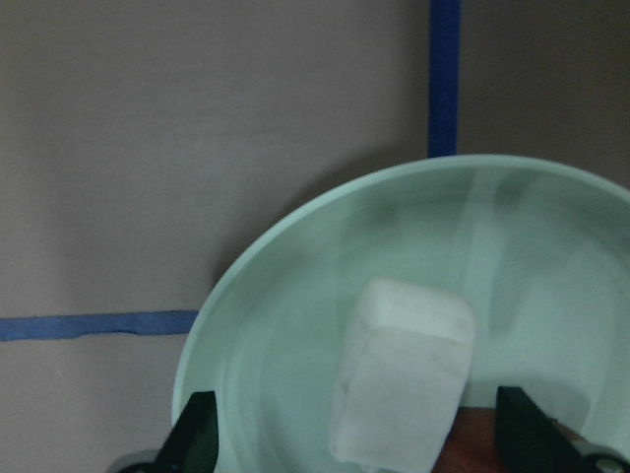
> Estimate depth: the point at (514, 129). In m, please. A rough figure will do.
Close to 0.16 metres.
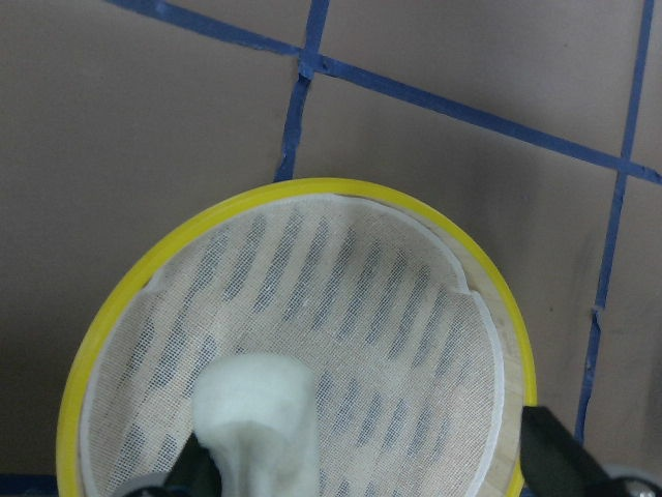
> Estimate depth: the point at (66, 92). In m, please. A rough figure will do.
Close to 0.23 metres.
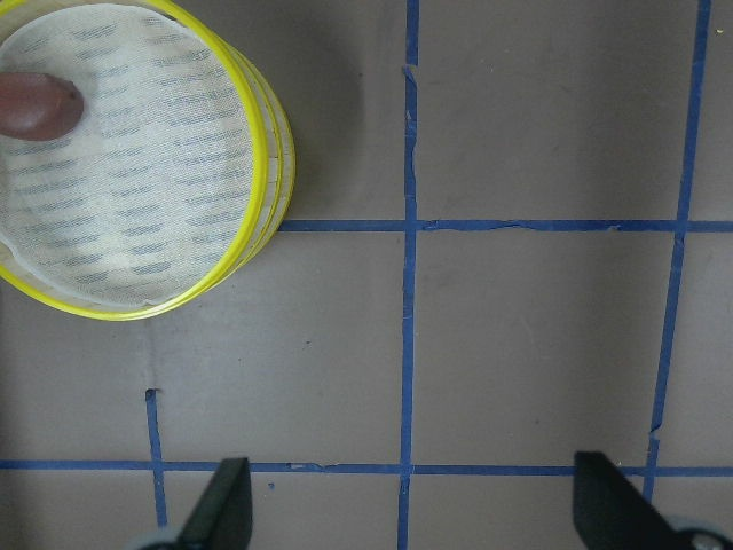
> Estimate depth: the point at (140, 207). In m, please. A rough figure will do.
Close to 0.39 metres.
